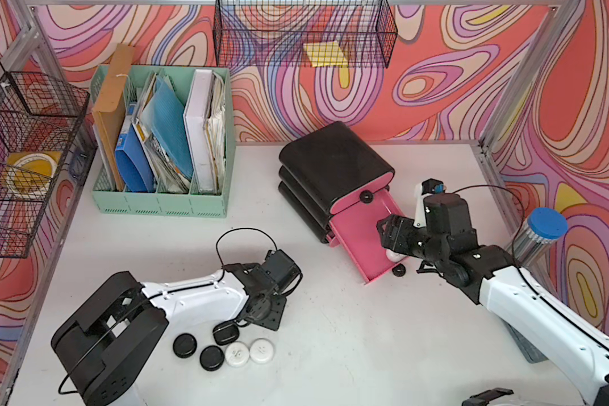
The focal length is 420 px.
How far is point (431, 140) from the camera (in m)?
1.265
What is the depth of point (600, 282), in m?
0.843
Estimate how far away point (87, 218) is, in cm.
107.1
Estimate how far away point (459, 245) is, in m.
0.642
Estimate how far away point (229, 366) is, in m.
0.829
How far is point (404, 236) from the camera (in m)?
0.759
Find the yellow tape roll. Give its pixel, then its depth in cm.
(24, 174), 71.1 cm
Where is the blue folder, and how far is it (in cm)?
(136, 169), 95.3 cm
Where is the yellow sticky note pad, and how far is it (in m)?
(327, 53), 0.930 m
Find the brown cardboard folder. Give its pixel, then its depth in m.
(109, 111), 0.821 m
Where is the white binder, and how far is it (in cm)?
(195, 119), 91.6 cm
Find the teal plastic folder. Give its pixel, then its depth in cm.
(163, 108), 94.7 cm
